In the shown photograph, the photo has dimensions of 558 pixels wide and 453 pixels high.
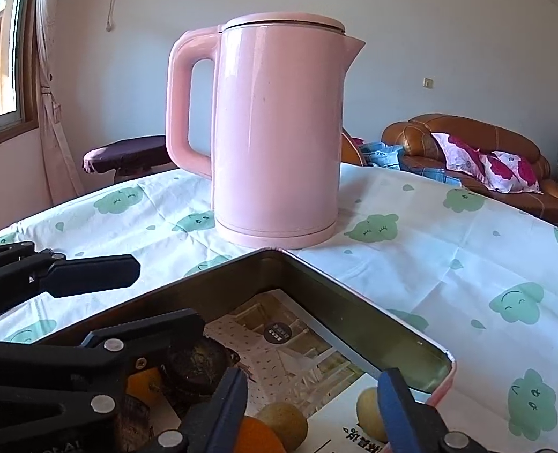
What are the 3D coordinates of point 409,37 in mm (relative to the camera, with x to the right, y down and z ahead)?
(1008, -1642, 2279)

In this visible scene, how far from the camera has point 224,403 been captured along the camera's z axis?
87 millimetres

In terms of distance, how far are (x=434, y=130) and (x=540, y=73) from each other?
1.981 metres

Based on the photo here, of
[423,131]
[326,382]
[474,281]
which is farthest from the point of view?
[423,131]

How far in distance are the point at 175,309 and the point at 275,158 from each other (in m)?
0.167

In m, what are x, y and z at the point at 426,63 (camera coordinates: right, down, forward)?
(1.193, -1.470, 2.388)

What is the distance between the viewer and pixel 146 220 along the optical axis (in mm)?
380

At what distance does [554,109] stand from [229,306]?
442.1cm

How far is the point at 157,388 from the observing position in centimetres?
15.0

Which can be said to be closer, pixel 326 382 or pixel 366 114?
pixel 326 382

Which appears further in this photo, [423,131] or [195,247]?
[423,131]

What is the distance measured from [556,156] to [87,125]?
487.4 cm

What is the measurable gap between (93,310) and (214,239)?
14.6 centimetres

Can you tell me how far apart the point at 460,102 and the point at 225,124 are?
303.1 centimetres

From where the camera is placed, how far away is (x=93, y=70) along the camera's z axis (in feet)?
6.221

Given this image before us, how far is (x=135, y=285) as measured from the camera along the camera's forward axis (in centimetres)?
26.3

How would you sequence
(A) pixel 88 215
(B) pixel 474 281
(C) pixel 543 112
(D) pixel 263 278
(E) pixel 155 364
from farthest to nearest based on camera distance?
(C) pixel 543 112
(A) pixel 88 215
(B) pixel 474 281
(D) pixel 263 278
(E) pixel 155 364

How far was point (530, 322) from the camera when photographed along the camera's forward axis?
0.712 feet

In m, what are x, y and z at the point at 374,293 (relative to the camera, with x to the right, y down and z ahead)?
(0.077, 0.053, 0.254)

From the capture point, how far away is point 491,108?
264.4 cm

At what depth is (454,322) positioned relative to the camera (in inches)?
8.83

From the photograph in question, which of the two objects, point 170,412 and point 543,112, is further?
point 543,112

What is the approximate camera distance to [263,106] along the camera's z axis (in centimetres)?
28.6
